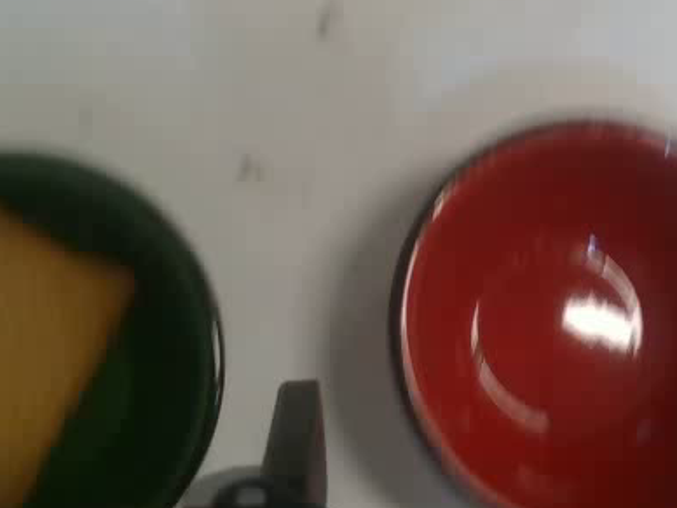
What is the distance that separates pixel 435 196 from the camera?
0.40 meters

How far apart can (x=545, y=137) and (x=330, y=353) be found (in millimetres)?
122

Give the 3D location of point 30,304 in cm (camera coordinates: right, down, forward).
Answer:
(-10.4, 1.7, 36.2)

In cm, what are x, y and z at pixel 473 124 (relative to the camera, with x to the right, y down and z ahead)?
(5.7, -5.4, 44.0)

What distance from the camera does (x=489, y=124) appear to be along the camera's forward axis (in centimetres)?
44.0

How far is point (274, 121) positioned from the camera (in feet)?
1.43

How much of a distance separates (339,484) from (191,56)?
0.18 meters

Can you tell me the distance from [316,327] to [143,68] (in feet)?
0.42

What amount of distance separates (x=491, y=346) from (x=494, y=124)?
9.3cm

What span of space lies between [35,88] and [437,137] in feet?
0.54

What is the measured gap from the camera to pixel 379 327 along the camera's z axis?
1.405ft

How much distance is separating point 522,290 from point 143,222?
15.4cm

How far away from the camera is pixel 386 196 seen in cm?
43.4

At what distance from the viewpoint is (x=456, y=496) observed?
42.3cm

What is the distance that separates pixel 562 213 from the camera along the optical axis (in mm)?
420

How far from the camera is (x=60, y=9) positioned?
435 millimetres

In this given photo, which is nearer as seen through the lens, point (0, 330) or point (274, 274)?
point (0, 330)

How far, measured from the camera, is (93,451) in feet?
1.35

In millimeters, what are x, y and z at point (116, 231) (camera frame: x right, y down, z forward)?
(-82, -8, 389)

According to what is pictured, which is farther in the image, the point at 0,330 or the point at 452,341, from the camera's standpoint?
the point at 452,341
